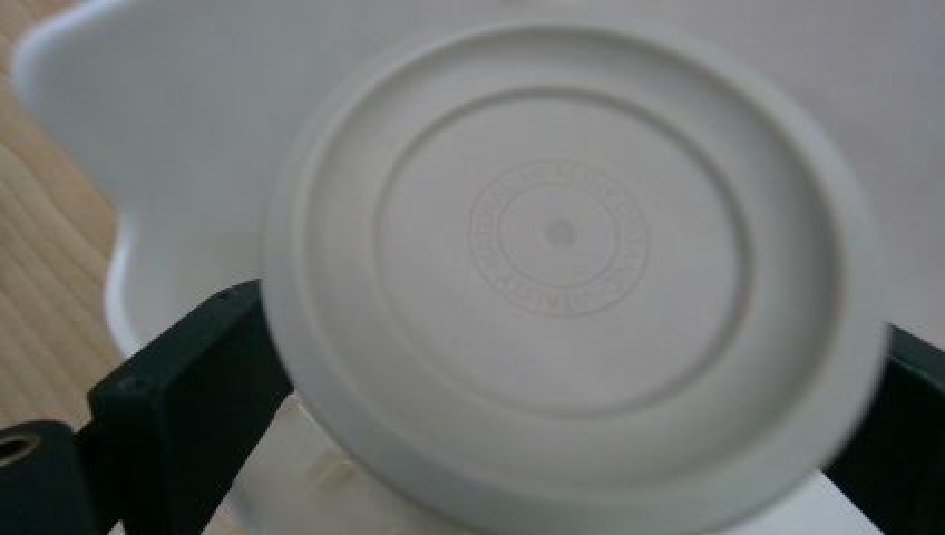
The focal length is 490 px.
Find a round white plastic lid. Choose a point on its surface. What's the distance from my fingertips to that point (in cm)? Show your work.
Where the fingertips would meet: at (510, 295), depth: about 11.2 cm
Round white plastic lid: at (571, 277), depth: about 6.4 cm
Ahead = object depth - fingertip depth = 6.4 - 11.2 = -4.8 cm
Right of the fingertips: about 0.4 cm
Down from the fingertips: about -0.5 cm
Distance = sqrt(ahead^2 + right^2 + down^2) = sqrt((-4.8)^2 + 0.4^2 + (-0.5)^2) = 4.8 cm
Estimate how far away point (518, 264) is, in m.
0.065
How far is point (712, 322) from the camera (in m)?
0.061
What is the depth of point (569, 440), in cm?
5.4
